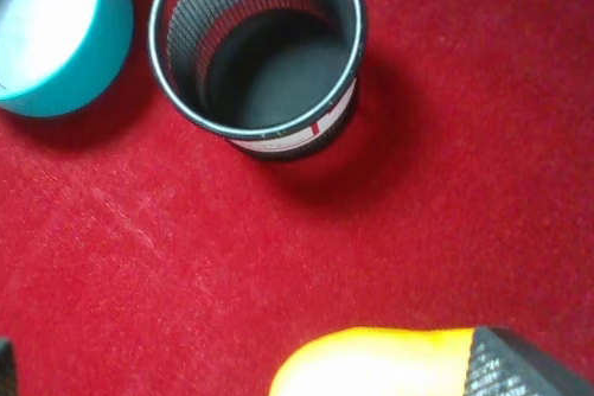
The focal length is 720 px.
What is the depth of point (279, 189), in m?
0.374
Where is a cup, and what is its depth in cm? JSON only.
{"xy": [259, 37], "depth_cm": 37.6}
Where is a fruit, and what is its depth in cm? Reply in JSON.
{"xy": [369, 395], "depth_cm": 30.9}
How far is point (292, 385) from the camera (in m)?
0.322
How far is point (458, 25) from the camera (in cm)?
36.3
